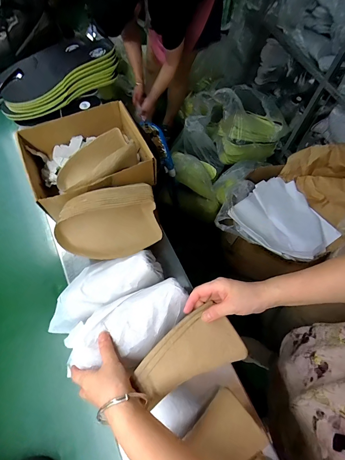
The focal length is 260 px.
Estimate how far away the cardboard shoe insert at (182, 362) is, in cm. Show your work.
Endpoints: (134, 384), (235, 330)
Real size ≈ 17.8 cm
Apparent size = √((235 − 134)² + (384 − 330)²) = 115 px
Distance = focal length × real size ÷ apparent size = 260 × 17.8 ÷ 115 = 40.2 cm
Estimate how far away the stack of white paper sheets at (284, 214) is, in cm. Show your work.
Endpoints: (256, 184), (320, 255)
Real size ≈ 35.4 cm
Apparent size = √((320 − 256)² + (255 − 184)²) = 96 px
Distance = focal length × real size ÷ apparent size = 260 × 35.4 ÷ 96 = 95.9 cm
